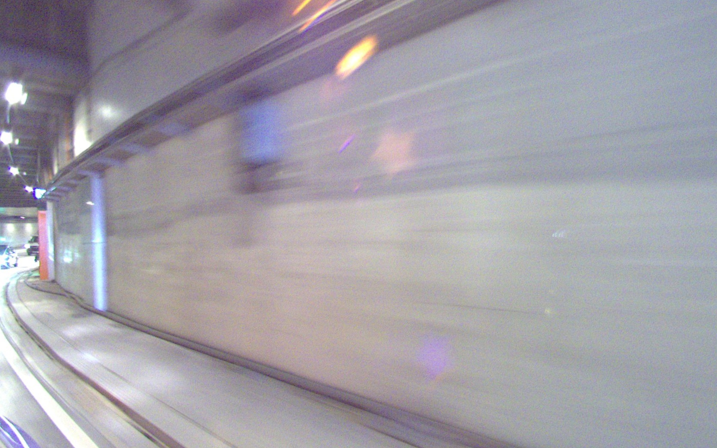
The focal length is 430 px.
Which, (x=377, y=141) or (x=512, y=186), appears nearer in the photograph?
(x=512, y=186)

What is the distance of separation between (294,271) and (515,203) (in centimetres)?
228

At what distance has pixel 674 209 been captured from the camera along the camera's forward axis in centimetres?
213

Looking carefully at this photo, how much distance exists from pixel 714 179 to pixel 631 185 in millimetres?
339

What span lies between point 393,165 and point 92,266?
8.35m

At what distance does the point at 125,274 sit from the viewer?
7770 millimetres

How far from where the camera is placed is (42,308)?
9.75 m

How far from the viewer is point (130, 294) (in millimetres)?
7458

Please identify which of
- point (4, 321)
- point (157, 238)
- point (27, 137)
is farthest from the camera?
point (27, 137)

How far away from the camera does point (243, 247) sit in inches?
189

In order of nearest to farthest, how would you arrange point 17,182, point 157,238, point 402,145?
point 402,145, point 157,238, point 17,182

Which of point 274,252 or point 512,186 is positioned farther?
point 274,252

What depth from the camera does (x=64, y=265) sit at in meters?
12.8

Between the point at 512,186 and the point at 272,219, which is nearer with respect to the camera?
the point at 512,186

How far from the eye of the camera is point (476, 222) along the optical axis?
2846mm

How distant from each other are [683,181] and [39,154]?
72.3 ft

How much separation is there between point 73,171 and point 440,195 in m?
10.2

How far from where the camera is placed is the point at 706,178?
2.05 meters

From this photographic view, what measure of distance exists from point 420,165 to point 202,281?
3.54 m

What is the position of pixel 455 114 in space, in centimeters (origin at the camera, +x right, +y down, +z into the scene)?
(67, -74, 296)

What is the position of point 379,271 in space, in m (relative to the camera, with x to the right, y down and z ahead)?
(0.17, 0.37, 3.43)

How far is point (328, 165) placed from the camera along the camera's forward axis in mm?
3842

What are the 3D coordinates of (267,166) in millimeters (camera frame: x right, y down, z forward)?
(-953, -583, 4474)
